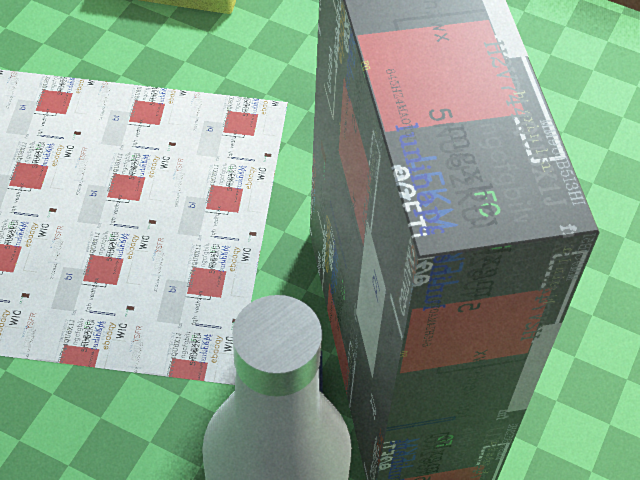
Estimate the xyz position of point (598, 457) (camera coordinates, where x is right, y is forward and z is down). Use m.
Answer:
(0.150, 0.604, 0.117)

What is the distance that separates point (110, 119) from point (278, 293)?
0.563ft

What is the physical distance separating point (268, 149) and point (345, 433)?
30.2 cm

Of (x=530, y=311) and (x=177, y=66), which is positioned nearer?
(x=530, y=311)

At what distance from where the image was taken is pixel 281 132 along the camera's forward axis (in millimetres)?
725

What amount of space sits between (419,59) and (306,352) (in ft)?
0.455

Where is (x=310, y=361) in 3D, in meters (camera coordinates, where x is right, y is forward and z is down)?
(-0.003, 0.372, 0.040)

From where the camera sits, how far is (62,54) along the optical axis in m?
0.759

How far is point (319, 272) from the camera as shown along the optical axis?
2.167 ft

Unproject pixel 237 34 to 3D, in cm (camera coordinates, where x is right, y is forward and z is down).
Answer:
(-5.7, 77.4, -14.2)

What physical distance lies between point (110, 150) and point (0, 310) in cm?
12.9

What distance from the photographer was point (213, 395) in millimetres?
618

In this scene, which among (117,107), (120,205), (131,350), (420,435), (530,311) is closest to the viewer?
(530,311)

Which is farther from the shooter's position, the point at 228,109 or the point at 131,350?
the point at 228,109

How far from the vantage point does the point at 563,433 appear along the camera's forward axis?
0.611 metres

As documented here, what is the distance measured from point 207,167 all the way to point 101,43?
132 mm

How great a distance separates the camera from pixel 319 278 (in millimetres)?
663

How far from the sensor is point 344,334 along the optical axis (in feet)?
1.953

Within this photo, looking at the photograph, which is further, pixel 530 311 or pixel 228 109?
pixel 228 109

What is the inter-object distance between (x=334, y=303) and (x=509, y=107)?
21.3cm

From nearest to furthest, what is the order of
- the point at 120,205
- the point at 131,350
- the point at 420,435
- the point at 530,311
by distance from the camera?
the point at 530,311 < the point at 420,435 < the point at 131,350 < the point at 120,205

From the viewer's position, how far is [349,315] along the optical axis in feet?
1.865

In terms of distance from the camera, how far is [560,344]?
64.3 cm
